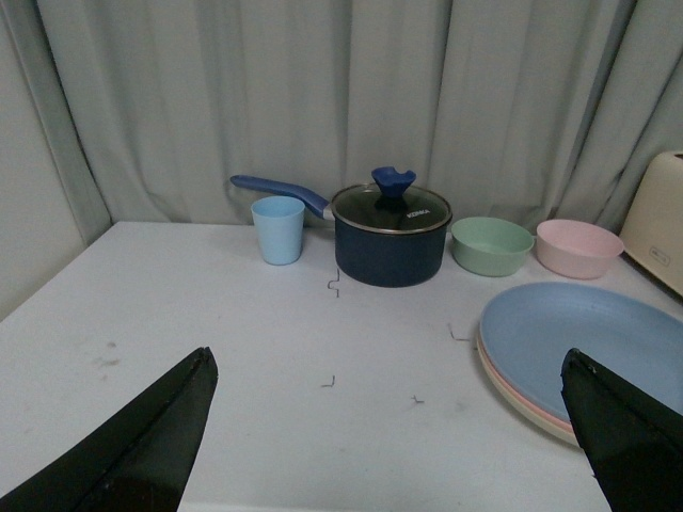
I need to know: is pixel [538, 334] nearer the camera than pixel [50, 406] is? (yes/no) no
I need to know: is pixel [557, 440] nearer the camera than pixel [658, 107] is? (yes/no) yes
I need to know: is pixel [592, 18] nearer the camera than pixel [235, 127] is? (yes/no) yes
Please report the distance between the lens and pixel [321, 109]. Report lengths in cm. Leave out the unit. 61.2
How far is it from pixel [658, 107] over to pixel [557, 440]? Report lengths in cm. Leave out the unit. 49.2
